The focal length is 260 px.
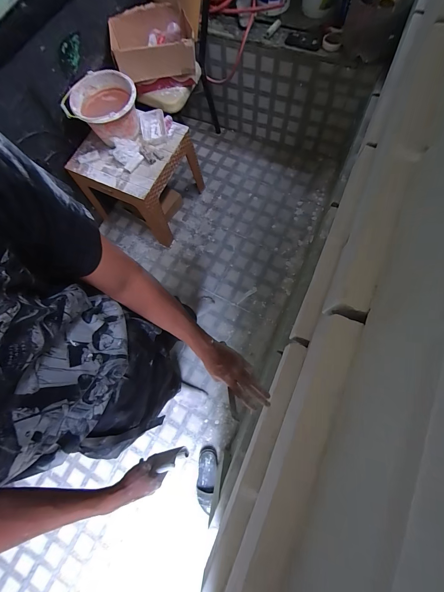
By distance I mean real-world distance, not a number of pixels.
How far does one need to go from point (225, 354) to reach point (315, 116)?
5.271 ft

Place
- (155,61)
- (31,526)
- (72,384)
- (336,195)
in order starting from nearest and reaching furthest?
(72,384), (31,526), (336,195), (155,61)

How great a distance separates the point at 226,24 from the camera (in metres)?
1.32

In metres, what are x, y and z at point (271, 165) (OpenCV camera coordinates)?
(0.331, -0.874, 1.761)

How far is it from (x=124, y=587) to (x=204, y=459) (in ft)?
2.03

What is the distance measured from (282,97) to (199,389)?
1.71 meters

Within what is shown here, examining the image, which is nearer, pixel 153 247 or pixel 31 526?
pixel 31 526

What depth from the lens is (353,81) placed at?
1.29 meters

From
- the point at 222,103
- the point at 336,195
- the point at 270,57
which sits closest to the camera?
the point at 336,195

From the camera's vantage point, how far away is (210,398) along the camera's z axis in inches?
54.24

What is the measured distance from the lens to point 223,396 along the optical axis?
1377mm

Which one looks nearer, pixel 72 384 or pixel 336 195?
pixel 72 384

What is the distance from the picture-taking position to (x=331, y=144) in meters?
1.66

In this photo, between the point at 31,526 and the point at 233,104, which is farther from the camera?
the point at 233,104

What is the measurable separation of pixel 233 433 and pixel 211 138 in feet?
6.11

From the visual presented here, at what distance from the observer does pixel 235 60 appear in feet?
4.59

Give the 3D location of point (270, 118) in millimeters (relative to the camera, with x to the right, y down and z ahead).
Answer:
(310, -1137, 1680)

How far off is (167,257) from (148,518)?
1.35 m

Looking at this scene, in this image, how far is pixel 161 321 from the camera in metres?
0.52

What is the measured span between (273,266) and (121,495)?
50.90 inches

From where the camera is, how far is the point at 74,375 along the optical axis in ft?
1.20

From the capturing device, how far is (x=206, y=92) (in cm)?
160.4

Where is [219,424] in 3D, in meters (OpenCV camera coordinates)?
(-0.013, 0.660, 1.353)
